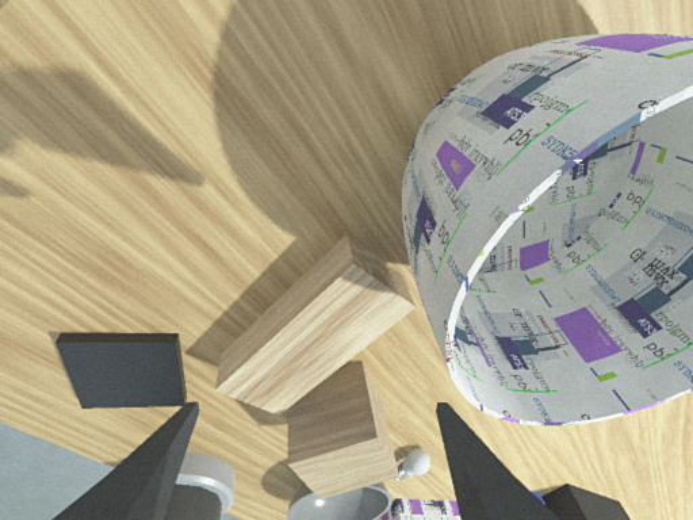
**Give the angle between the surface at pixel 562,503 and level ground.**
90°.

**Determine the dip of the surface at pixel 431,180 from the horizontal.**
85°.

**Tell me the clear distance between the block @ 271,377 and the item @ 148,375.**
0.023m.

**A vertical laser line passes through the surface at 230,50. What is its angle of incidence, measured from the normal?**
0°.

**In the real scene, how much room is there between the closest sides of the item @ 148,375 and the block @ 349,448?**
0.065m.

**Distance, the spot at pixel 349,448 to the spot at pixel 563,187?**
0.180m.

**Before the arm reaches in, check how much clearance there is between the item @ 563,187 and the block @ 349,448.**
0.083m.

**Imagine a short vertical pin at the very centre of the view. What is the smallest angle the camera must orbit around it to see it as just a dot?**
37°.

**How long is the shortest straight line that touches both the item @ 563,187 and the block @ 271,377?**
0.015m.

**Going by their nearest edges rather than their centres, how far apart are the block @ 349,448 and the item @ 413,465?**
0.076m.

